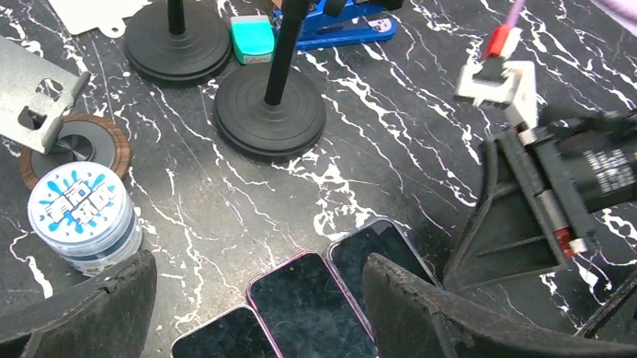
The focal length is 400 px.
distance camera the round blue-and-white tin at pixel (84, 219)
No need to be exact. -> 26 cm
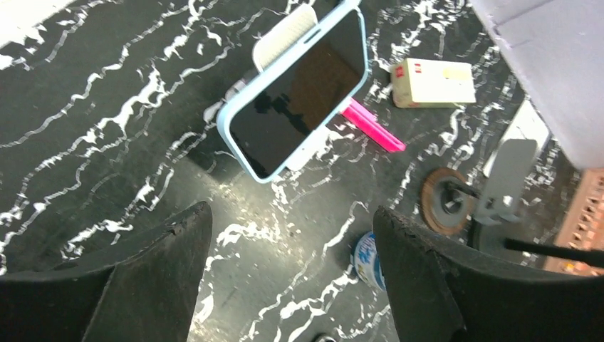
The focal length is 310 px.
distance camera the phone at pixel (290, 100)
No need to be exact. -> 23 cm
